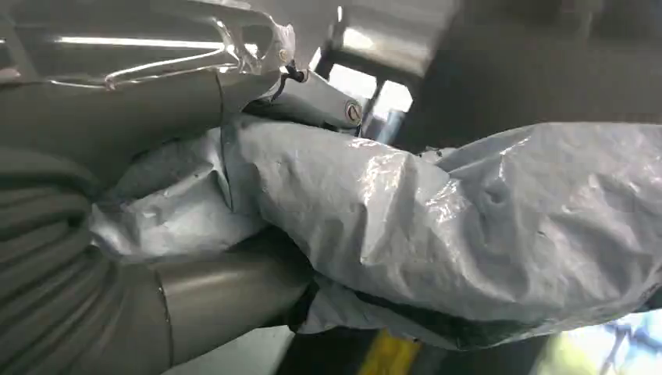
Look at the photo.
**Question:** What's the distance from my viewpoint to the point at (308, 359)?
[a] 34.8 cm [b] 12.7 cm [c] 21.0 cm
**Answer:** c

